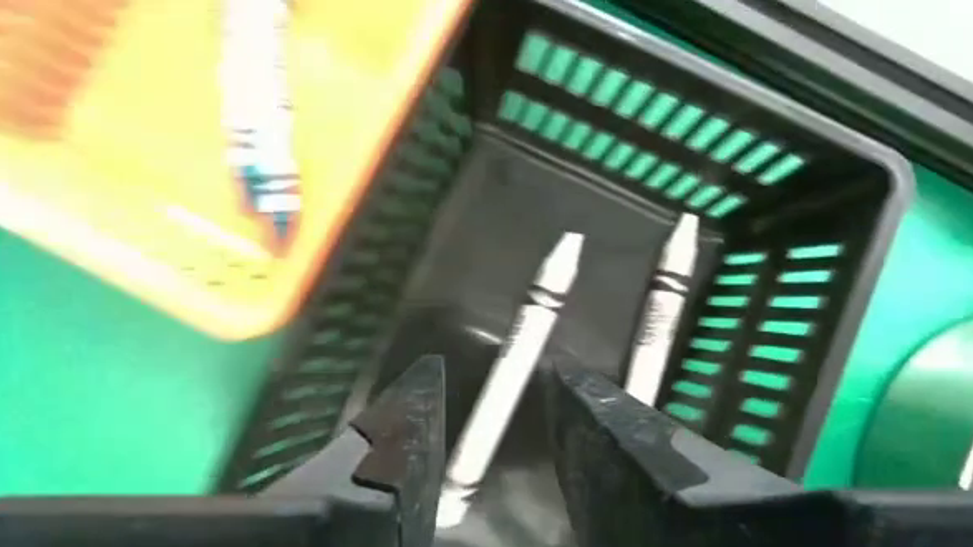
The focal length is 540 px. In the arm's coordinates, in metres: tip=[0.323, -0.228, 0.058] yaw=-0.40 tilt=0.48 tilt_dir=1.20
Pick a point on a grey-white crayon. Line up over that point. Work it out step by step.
Grey-white crayon: pixel (513, 373)
Going straight down, the gripper lands at: (495, 375)
Gap right in the picture ≈ 0.005 m
Gap up in the picture ≈ 0.001 m
Picture right, in the arm's axes = (cos(yaw), sin(yaw)) = (cos(-0.40), sin(-0.40)) = (0.921, -0.389)
Picture up, in the arm's axes = (-sin(yaw), cos(yaw)) = (0.389, 0.921)
Move = gap right * picture right + gap up * picture up = 0.005 * (0.921, -0.389) + 0.001 * (0.389, 0.921) = (0.005, -0.001) m
Target = tip + move = (0.323, -0.228) + (0.005, -0.001) = (0.328, -0.229) m
Length of the move = sqrt(0.005^2 + (-0.001)^2) = 0.005 m
Lined up before moving (within 0.02 m)? 0.005 < 0.02, so yes
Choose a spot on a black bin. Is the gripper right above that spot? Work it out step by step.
Black bin: pixel (791, 217)
Going straight down, the gripper lands at: (495, 375)
Gap right in the picture ≈ 0.080 m
Gap up in the picture ≈ 0.042 m
Picture right, in the arm's axes = (cos(yaw), sin(yaw)) = (cos(-0.40), sin(-0.40)) = (0.921, -0.389)
Picture up, in the arm's axes = (-sin(yaw), cos(yaw)) = (0.389, 0.921)
Move = gap right * picture right + gap up * picture up = 0.080 * (0.921, -0.389) + 0.042 * (0.389, 0.921) = (0.090, 0.008) m
Target = tip + move = (0.323, -0.228) + (0.090, 0.008) = (0.413, -0.220) m
Length of the move = sqrt(0.090^2 + 0.008^2) = 0.090 m
Lined up (within 0.02 m)? 0.090 >= 0.02, so no
